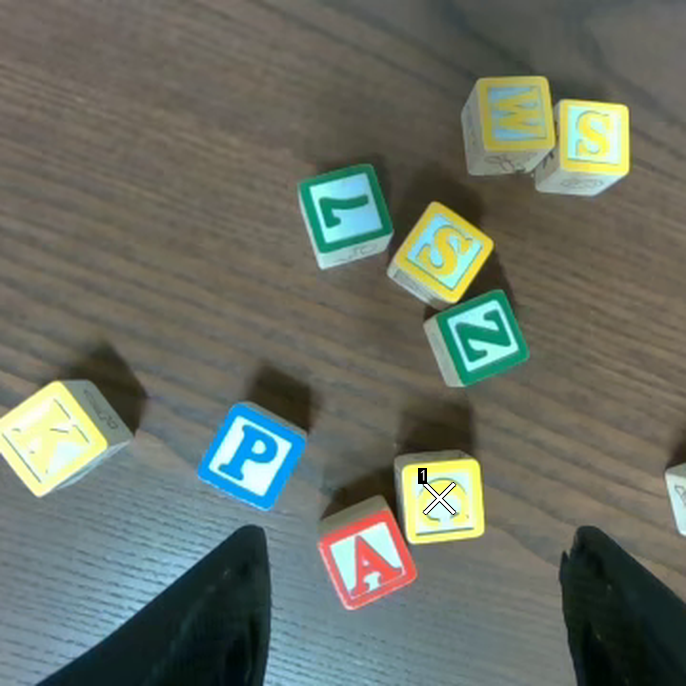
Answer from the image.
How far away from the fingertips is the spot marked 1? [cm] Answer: 14.1cm
